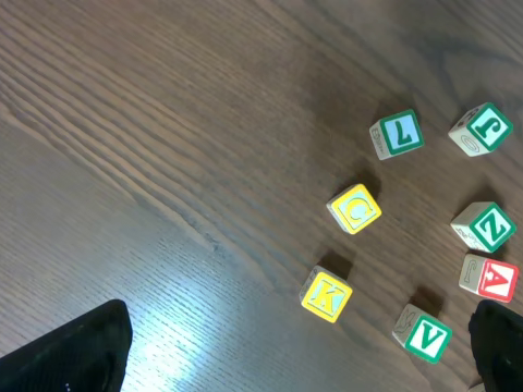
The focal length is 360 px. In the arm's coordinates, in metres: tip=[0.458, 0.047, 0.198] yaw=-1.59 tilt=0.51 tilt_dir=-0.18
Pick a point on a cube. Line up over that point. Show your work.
Cube: pixel (490, 279)
Spot straight below the gripper: (276, 248)
Error right in the image ≈ 0.170 m
Error up in the image ≈ -0.022 m
Image right, in the arm's axes = (cos(yaw), sin(yaw)) = (cos(-1.59), sin(-1.59)) = (-0.019, -1.000)
Image up, in the arm's axes = (-sin(yaw), cos(yaw)) = (1.000, -0.019)
Move = error right * image right + error up * image up = 0.170 * (-0.019, -1.000) + (-0.022) * (1.000, -0.019) = (-0.025, -0.170) m
New position = tip + move = (0.458, 0.047) + (-0.025, -0.170) = (0.433, -0.123) m
Distance to move = sqrt((-0.025)^2 + (-0.170)^2) = 0.172 m
Already lined up (within 0.02 m)? 0.172 >= 0.02, so no
